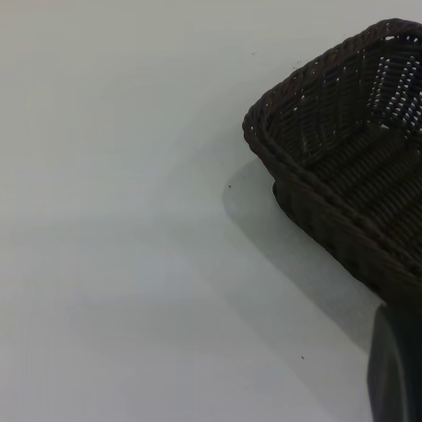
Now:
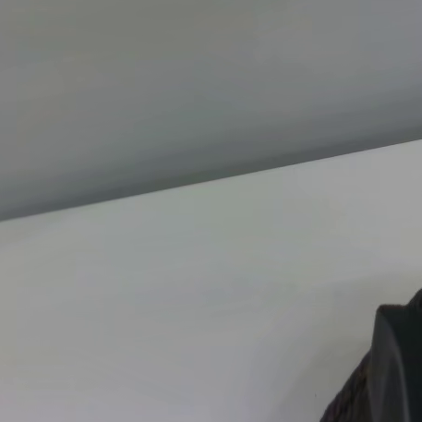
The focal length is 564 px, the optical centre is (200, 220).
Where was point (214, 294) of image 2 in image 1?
[172, 46]
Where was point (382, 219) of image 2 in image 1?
[346, 15]
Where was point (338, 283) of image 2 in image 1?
[292, 55]
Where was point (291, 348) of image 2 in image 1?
[236, 96]
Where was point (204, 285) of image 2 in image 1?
[163, 38]
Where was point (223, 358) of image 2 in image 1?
[169, 94]
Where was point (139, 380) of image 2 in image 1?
[84, 98]
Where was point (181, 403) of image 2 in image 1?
[121, 120]
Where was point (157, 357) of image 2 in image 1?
[105, 84]
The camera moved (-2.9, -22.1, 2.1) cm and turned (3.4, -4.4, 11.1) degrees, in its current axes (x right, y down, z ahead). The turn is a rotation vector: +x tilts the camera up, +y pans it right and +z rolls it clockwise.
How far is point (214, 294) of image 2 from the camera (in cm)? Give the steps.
Match in image 1: (172, 46)
Lens distortion: small
Without the rotation = (172, 46) rotated by (-3.4, 4.4, -11.1) degrees = (186, 87)
Disparity in y = 87 - 294 = -207 px
Pixels from centre = 87 - 220 = -133 px
Depth = (focal length * move down - pixels from centre * move ahead) / disparity = (564 * (-22.1) - (-133) * 2.1) / (-207) = (-12464.4 - (-279.3)) / (-207) = -12185.1 / (-207) = 58.9 cm
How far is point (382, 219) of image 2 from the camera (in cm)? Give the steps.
Match in image 1: (346, 15)
Lens distortion: small
Without the rotation = (346, 15) rotated by (-3.4, 4.4, -11.1) degrees = (350, 20)
Disparity in y = 20 - 219 = -199 px
Pixels from centre = 20 - 220 = -200 px
Depth = (focal length * move down - pixels from centre * move ahead) / disparity = (564 * (-22.1) - (-200) * 2.1) / (-199) = (-12464.4 - (-420)) / (-199) = -12044.4 / (-199) = 60.5 cm
